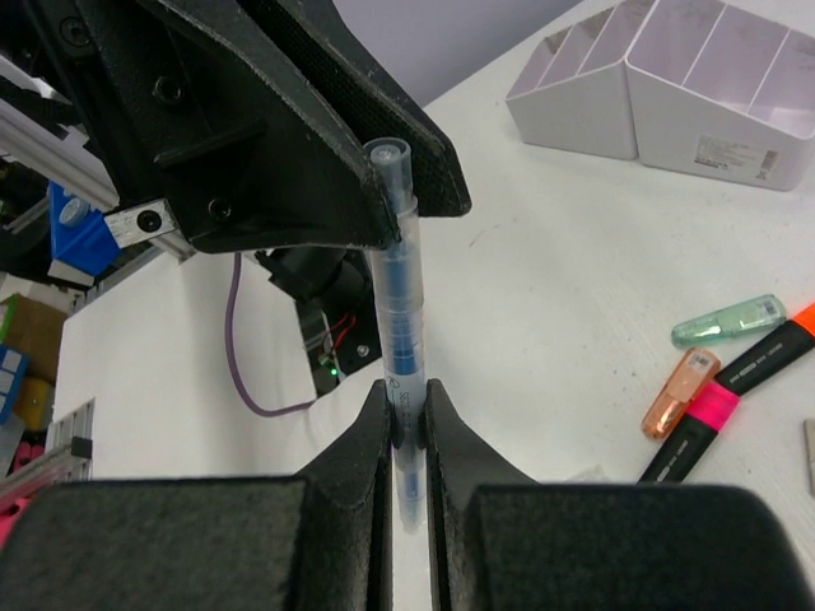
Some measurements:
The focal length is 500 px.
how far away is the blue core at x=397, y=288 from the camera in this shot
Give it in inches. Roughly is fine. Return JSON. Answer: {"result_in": 4}
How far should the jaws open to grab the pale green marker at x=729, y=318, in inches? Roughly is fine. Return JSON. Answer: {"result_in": 1}
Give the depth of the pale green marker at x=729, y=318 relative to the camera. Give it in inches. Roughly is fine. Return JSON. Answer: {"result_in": 16}
